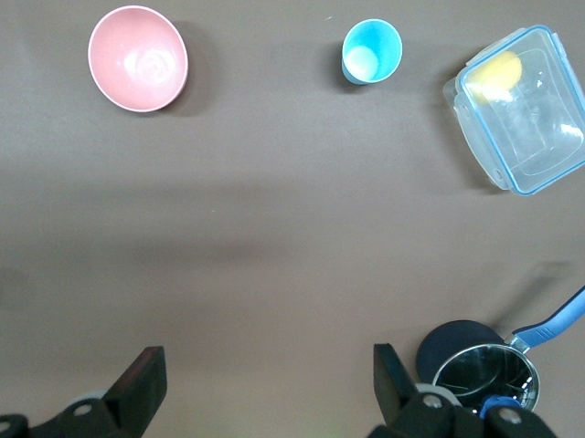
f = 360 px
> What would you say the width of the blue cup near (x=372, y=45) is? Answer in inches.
3.3in
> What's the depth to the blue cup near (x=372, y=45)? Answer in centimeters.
50.3cm
